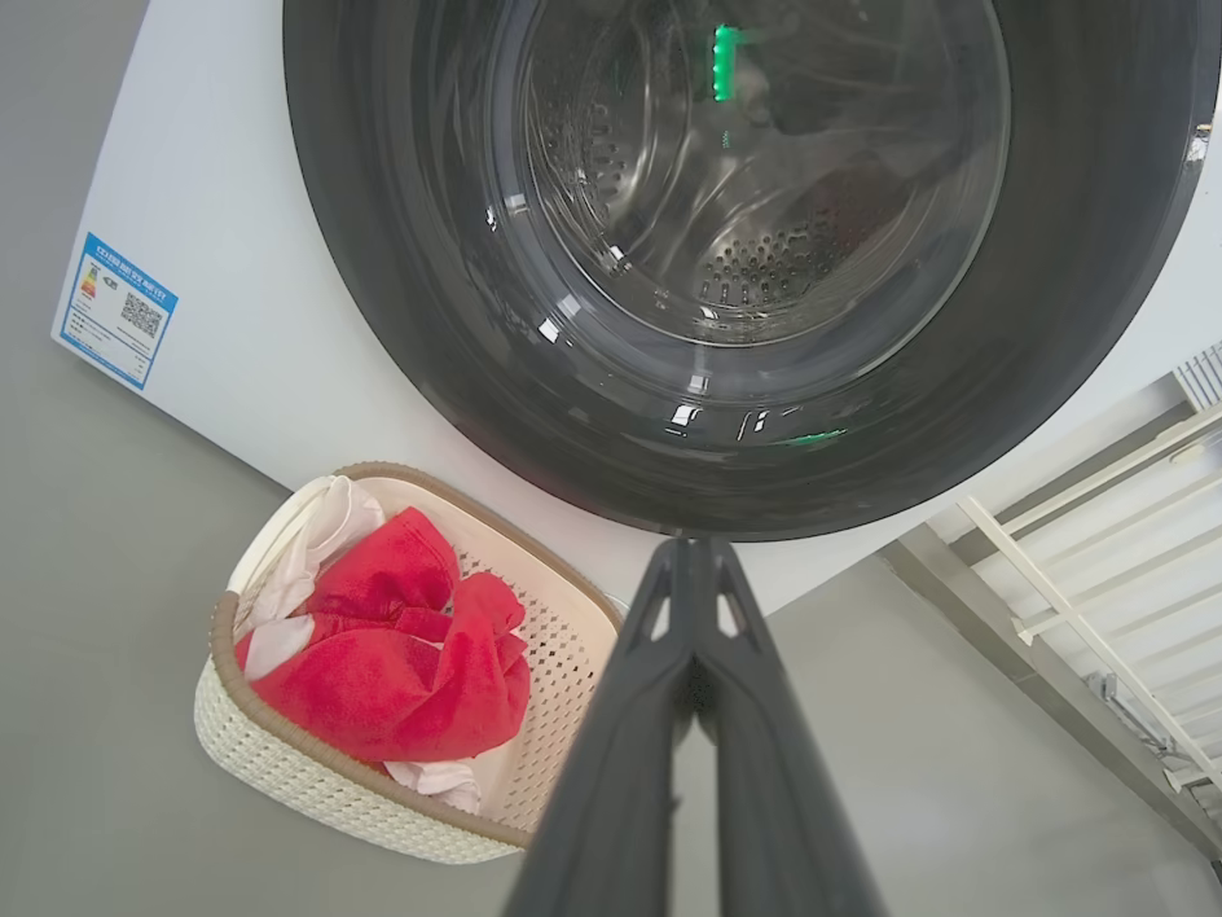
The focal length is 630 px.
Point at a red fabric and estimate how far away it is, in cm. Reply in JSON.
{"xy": [401, 684], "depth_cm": 40.8}
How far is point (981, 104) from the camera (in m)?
0.36
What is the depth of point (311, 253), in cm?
43.7
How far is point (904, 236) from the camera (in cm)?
41.6
